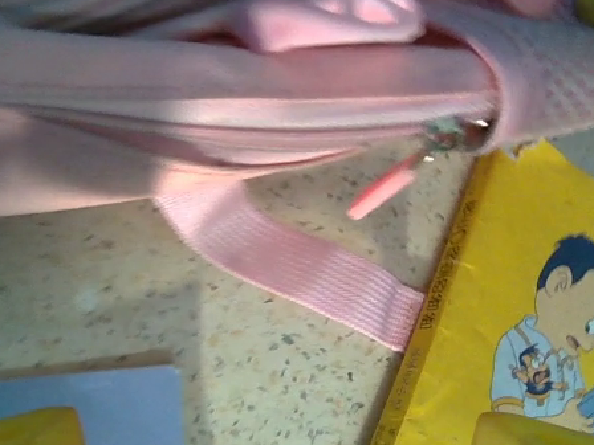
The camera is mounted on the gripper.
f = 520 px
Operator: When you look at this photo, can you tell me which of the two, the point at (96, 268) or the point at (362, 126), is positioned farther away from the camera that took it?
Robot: the point at (96, 268)
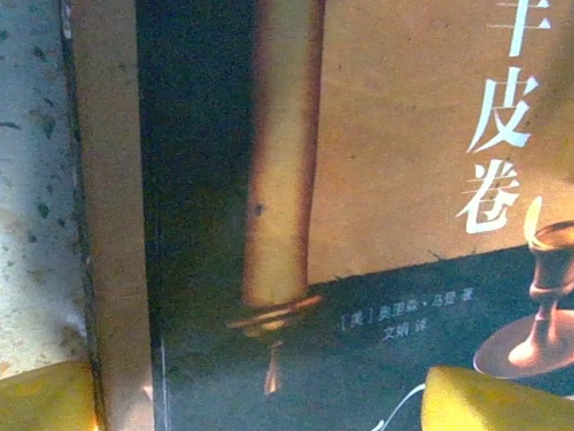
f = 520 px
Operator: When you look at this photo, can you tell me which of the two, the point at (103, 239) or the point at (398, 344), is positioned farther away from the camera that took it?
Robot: the point at (398, 344)
